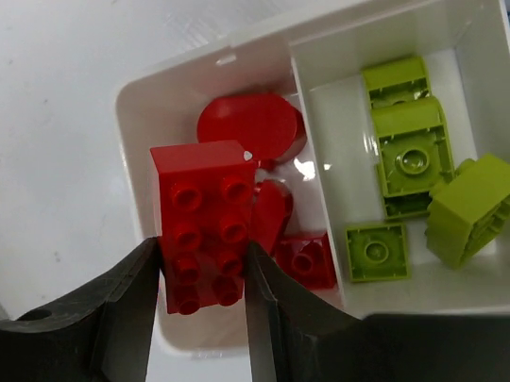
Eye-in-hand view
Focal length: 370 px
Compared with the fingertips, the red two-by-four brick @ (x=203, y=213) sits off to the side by 0.002 m right.
